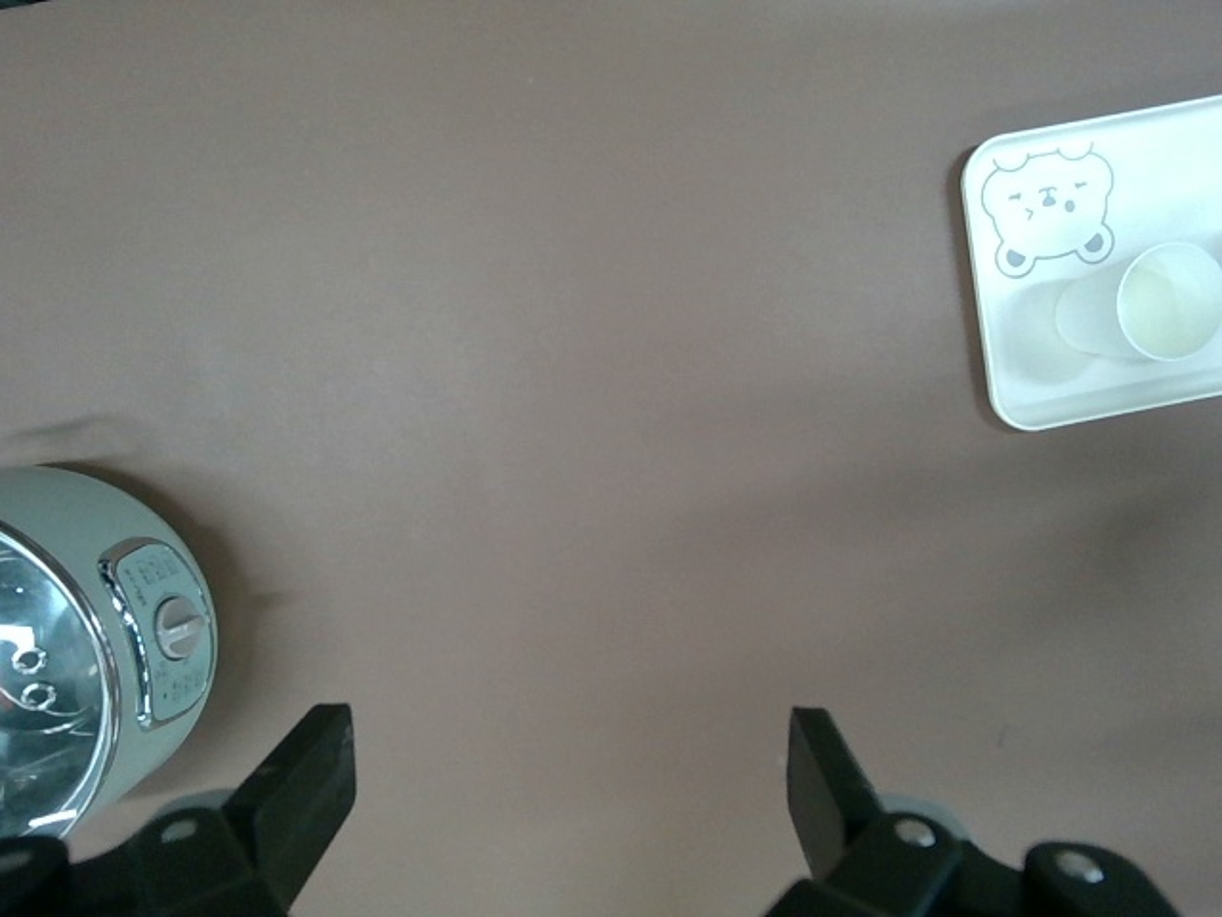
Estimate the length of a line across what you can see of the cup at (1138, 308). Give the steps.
Actual span ≈ 6.9 cm
Edge pixels: (1138, 256), (1138, 358)
Span in pixels = 358 - 256 = 102 px
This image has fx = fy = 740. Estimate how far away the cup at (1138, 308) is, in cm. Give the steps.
Distance from the camera = focal length * actual span / span in pixels = 740 * 6.9 / 102 = 50.1 cm
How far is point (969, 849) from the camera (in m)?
0.108
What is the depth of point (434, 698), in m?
0.576
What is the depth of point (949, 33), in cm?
54.3
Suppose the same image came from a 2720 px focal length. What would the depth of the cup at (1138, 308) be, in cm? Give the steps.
Distance from the camera = focal length * actual span / span in pixels = 2720 * 6.9 / 102 = 184.0 cm
